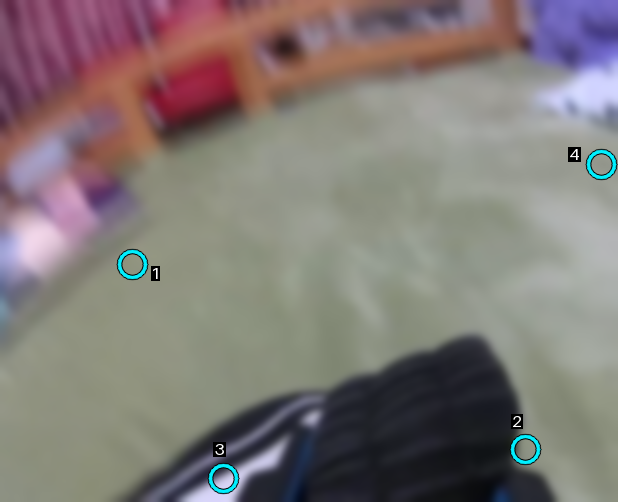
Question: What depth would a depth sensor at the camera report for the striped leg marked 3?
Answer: 8.9 in

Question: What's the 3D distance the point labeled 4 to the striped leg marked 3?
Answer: 20.3 in

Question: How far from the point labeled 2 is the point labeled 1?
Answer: 21.8 in

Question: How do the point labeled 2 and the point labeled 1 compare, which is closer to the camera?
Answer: the point labeled 2

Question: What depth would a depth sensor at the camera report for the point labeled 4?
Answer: 16.7 in

